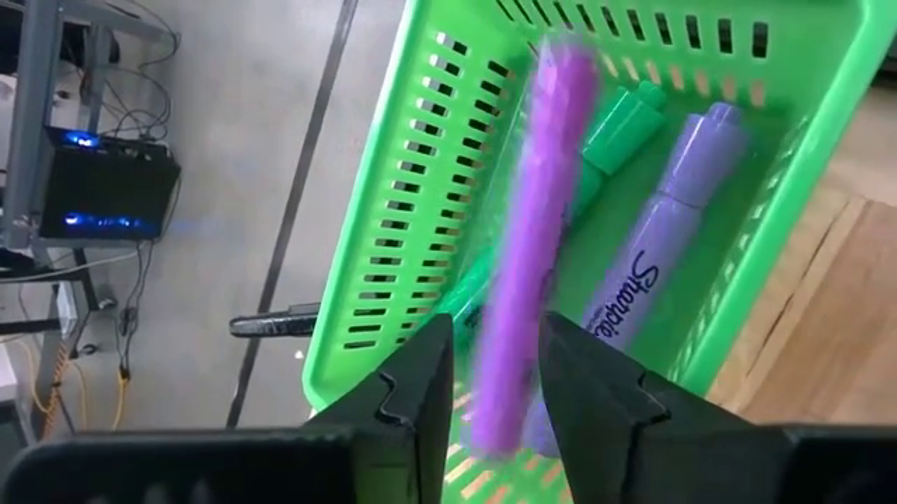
In a list sorted by increasing x-coordinate, would an object exactly at the image centre come after or before the purple Sharpie at (649, 249)?
before
To approach the purple Sharpie at (649, 249), should a gripper at the image's centre head right or left in the picture?
right
